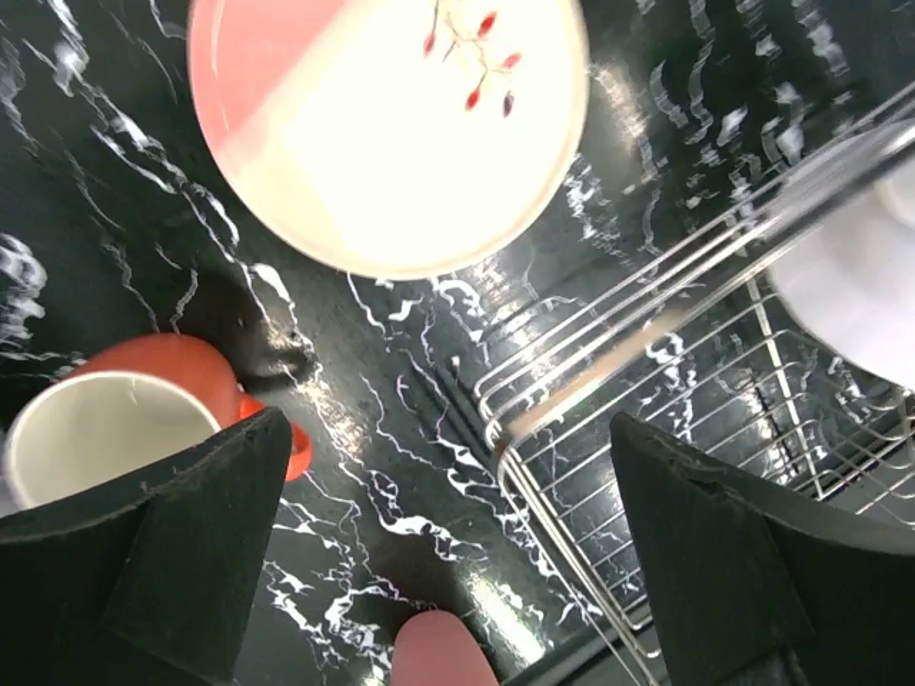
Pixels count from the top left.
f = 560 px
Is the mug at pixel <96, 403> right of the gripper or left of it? left
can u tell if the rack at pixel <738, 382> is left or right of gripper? right
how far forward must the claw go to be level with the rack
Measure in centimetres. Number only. 17.1
